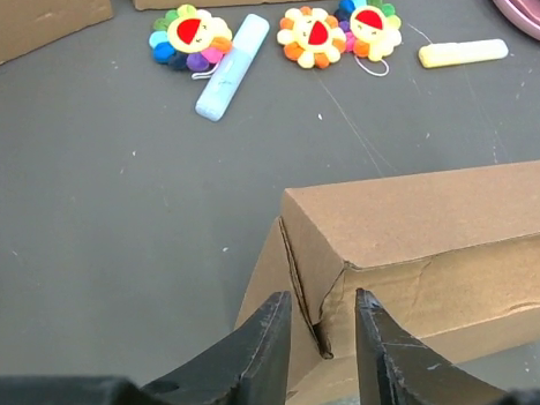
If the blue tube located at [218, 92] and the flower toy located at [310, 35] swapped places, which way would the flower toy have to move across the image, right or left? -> left
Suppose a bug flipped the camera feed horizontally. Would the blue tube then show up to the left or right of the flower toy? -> right
